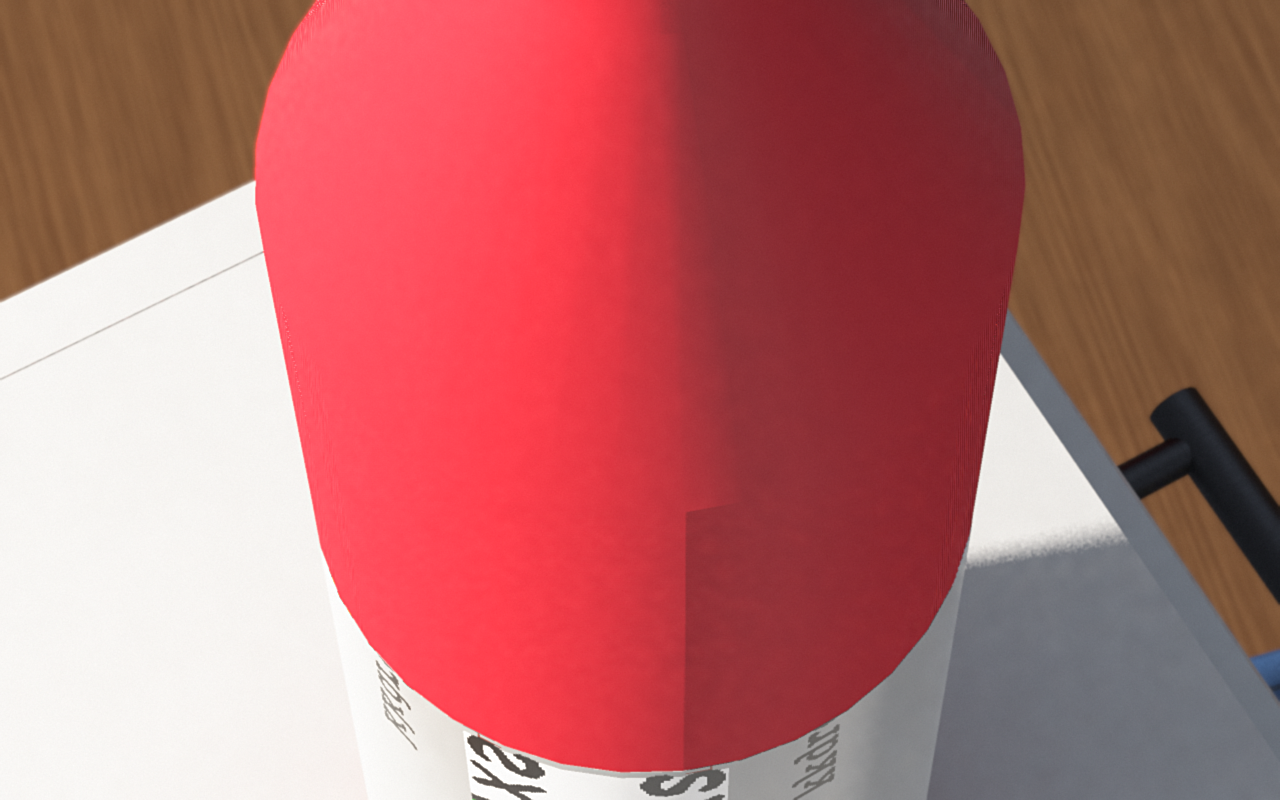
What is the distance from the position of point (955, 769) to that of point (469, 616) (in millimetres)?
213

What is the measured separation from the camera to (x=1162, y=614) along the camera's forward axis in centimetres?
66.7

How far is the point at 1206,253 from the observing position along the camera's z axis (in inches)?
83.73

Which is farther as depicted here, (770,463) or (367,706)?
(367,706)

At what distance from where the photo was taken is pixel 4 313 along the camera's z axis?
0.694m

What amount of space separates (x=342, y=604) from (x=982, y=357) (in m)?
0.104

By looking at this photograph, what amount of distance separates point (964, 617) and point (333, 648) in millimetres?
109

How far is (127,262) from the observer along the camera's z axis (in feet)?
2.293

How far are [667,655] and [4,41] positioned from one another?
1793 mm

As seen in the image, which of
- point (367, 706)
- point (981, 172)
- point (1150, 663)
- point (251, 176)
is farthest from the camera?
point (251, 176)

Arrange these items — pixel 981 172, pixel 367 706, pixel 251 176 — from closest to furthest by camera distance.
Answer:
1. pixel 981 172
2. pixel 367 706
3. pixel 251 176

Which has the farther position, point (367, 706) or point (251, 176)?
point (251, 176)

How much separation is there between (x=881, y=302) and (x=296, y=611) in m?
0.271

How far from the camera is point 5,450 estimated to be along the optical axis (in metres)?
0.682

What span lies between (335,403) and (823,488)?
5.6 cm

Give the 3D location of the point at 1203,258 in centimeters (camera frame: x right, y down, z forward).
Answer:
(31.1, -7.8, 212.5)

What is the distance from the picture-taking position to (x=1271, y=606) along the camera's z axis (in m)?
2.031

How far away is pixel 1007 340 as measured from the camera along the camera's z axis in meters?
0.709

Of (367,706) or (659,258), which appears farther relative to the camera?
(367,706)

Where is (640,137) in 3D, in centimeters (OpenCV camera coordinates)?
(0.0, -2.7, 39.2)

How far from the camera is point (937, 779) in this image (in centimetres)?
65.3

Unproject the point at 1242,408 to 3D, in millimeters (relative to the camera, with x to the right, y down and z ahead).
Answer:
(326, 5, 2084)

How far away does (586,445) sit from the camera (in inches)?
16.32
